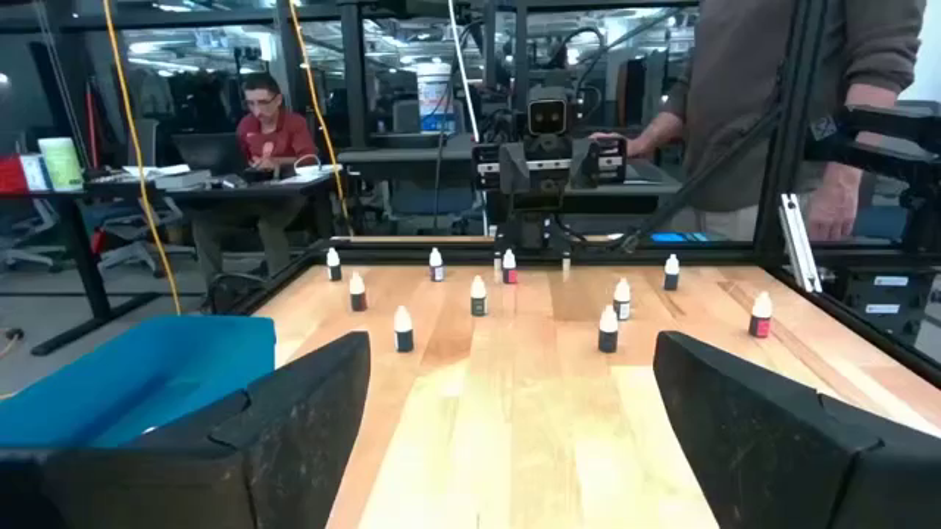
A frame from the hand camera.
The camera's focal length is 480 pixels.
(1) What's the forward offset of the white cap at [403, 321] from the fingertips along the tool axis?
Solution: about 35.8 centimetres
(2) What's the horizontal offset of the white cap at [403, 321] from the tool tip in this view?
Solution: 8.7 centimetres to the left
